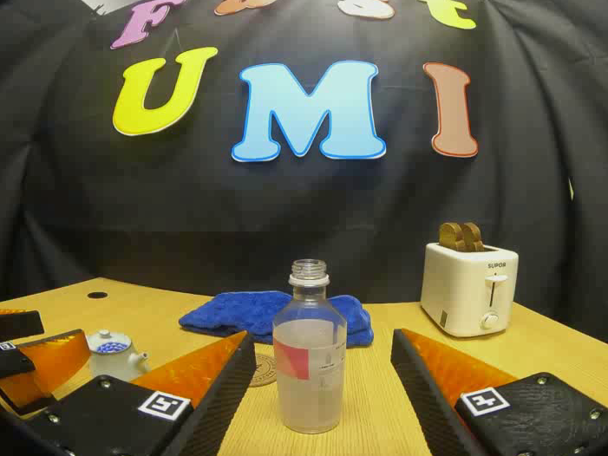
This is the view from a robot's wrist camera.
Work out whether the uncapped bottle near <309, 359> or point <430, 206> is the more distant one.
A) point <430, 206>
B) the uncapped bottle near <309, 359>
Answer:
A) point <430, 206>
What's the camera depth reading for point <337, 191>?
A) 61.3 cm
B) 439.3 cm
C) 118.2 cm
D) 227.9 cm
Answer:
A) 61.3 cm
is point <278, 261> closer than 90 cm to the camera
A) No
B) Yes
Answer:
B) Yes
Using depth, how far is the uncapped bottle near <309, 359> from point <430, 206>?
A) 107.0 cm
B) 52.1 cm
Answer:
B) 52.1 cm
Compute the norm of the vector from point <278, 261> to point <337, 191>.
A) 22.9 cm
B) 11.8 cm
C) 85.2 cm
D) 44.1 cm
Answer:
A) 22.9 cm
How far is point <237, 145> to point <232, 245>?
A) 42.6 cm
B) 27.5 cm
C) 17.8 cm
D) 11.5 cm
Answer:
B) 27.5 cm
